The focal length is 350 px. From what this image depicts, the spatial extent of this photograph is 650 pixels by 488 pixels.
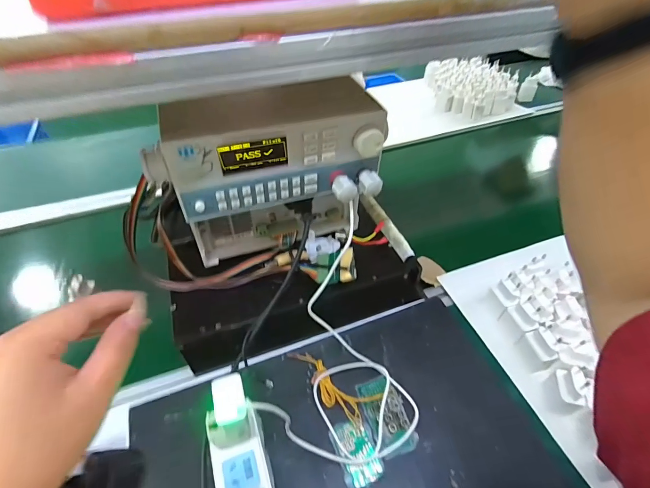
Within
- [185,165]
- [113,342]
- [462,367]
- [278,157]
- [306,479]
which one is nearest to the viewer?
[113,342]

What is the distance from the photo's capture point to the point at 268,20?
0.225m

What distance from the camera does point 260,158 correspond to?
0.330 meters

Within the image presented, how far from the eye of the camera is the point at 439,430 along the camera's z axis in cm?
40.5

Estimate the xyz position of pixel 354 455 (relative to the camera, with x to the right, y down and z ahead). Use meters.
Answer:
(0.033, 0.237, 0.387)

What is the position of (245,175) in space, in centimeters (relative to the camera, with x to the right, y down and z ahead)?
(-7.8, -6.6, 33.7)

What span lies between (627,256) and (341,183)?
22.9 cm

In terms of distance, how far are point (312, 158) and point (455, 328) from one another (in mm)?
326

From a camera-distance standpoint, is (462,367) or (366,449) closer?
(366,449)

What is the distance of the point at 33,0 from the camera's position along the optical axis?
0.195m

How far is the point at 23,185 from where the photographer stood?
186.5 cm

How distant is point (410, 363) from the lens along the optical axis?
0.461 m

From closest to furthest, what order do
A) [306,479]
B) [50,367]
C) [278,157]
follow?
[50,367], [278,157], [306,479]

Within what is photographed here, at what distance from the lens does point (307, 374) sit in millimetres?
452

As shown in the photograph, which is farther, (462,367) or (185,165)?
(462,367)

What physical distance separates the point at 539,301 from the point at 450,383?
167 millimetres

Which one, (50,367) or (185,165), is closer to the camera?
(50,367)

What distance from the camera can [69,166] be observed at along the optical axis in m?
1.922

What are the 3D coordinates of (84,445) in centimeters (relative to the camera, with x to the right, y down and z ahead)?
(-12.6, 10.5, 18.1)

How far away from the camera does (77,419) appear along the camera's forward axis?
17.5cm

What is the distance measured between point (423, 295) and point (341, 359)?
0.548ft

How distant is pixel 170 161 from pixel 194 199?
0.045 m

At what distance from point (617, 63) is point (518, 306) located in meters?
0.361
